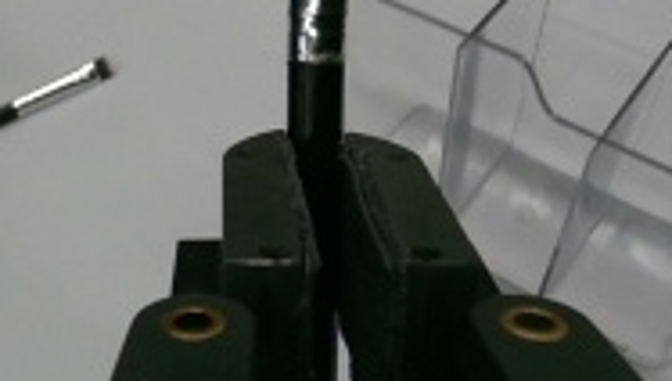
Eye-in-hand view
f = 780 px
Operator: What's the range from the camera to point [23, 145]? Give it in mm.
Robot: 322 mm.
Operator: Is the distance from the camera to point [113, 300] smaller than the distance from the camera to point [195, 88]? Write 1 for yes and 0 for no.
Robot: 1
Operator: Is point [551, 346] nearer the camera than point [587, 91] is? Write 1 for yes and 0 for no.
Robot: 1
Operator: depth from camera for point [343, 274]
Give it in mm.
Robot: 94 mm.
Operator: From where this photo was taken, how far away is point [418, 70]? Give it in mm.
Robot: 229 mm.
